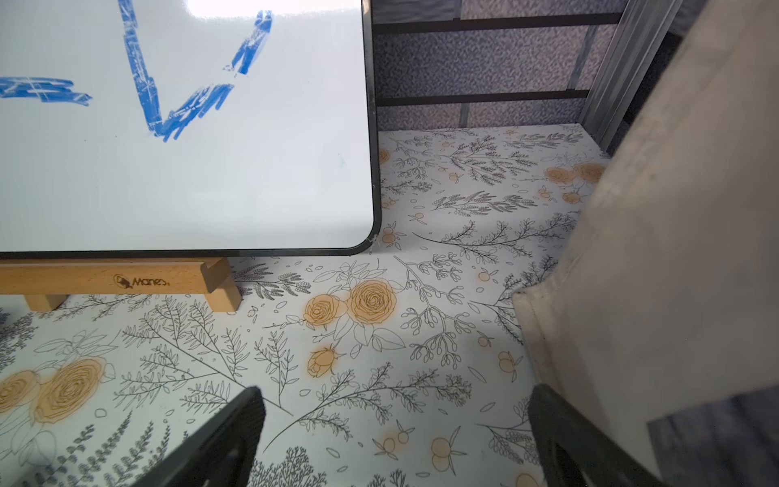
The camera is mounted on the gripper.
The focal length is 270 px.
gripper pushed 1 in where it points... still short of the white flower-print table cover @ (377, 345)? Yes.
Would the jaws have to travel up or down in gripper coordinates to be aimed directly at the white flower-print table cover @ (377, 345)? Down.
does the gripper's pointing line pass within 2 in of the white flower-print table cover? No.
